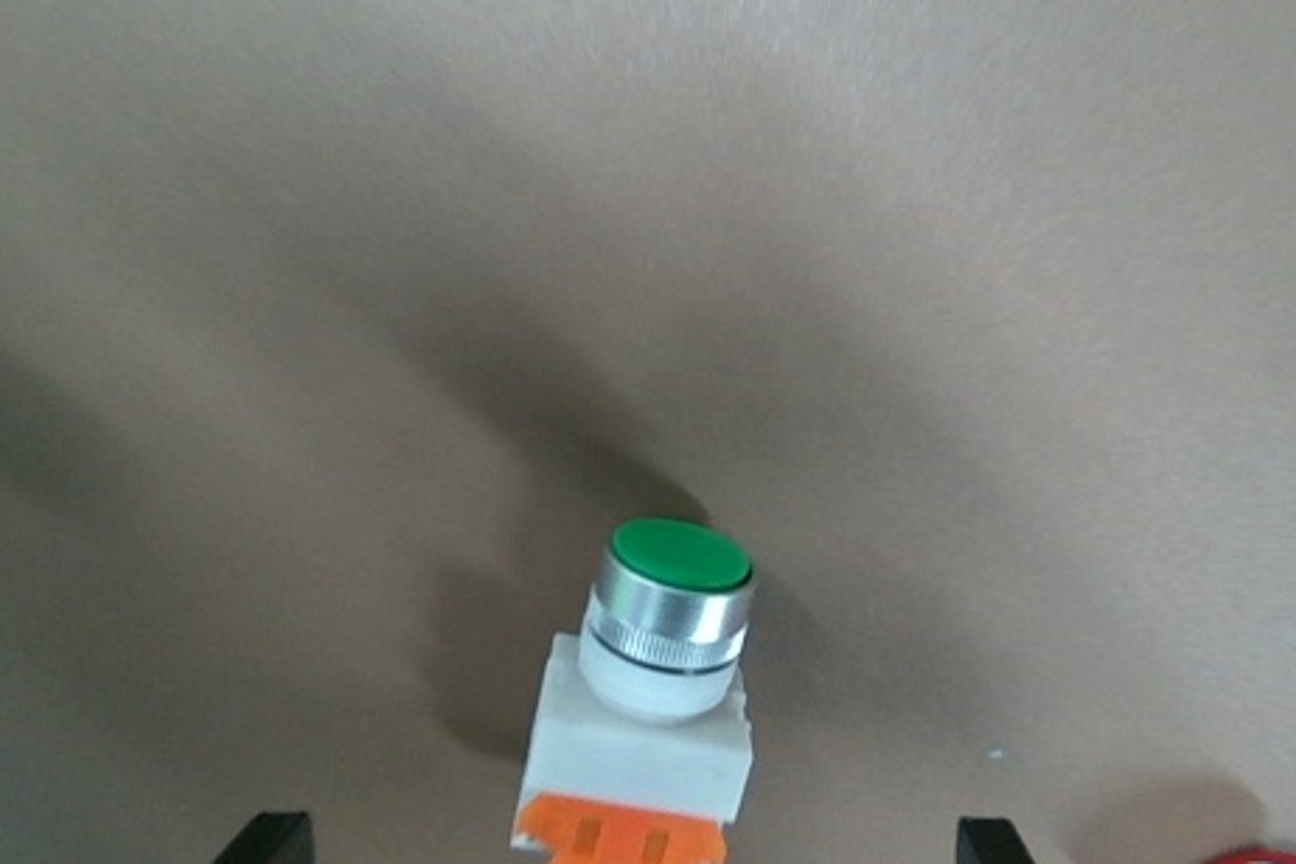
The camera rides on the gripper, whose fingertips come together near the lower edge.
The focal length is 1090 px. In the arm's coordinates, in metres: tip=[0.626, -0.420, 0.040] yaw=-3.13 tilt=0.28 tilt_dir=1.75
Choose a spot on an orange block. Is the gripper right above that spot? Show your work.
Orange block: pixel (618, 848)
Spot straight below the gripper: (639, 754)
Error right in the image ≈ -0.004 m
Error up in the image ≈ -0.018 m
Image right, in the arm's axes = (cos(yaw), sin(yaw)) = (cos(-3.13), sin(-3.13)) = (-1.000, -0.012)
Image up, in the arm's axes = (-sin(yaw), cos(yaw)) = (0.012, -1.000)
Move = error right × image right + error up × image up = -0.004 × (-1.000, -0.012) + (-0.018) × (0.012, -1.000) = (0.004, 0.018) m
Target = tip + move = (0.626, -0.420) + (0.004, 0.018) = (0.630, -0.402) m
Length of the move = √(0.004² + 0.018²) = 0.018 m
Lined up (within 0.02 m)? 0.018 < 0.02, so yes
